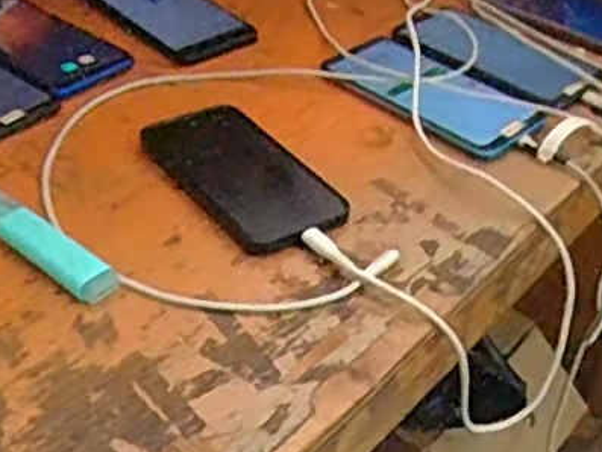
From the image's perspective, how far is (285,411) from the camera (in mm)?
421

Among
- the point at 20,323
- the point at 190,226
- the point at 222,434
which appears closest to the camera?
the point at 222,434

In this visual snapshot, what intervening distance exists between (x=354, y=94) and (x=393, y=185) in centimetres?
10.2

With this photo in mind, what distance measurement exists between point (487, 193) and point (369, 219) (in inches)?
2.99

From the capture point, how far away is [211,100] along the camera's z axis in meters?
0.631

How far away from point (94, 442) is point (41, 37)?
39.2cm

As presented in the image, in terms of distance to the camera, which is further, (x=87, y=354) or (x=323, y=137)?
(x=323, y=137)

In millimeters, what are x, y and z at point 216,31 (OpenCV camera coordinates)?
(-67, -155, 713)

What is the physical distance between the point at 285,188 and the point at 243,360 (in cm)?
13.8

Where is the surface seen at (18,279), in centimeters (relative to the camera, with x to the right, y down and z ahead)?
(-15.1, 2.9, 48.4)

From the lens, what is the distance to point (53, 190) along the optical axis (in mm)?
550

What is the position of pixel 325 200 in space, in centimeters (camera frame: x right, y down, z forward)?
(1.5, -1.5, 54.0)

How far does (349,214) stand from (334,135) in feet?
0.284

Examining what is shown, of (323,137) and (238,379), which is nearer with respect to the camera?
(238,379)

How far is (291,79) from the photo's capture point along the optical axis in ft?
2.144

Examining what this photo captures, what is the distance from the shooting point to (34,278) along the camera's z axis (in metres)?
0.486

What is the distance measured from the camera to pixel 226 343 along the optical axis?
45.5cm

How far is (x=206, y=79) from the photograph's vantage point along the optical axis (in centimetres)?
65.5

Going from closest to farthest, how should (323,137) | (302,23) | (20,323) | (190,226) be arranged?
(20,323), (190,226), (323,137), (302,23)

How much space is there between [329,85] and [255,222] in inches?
6.43

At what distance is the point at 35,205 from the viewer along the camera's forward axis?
540 millimetres

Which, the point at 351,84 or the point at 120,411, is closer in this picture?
the point at 120,411

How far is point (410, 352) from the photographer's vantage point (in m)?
0.465
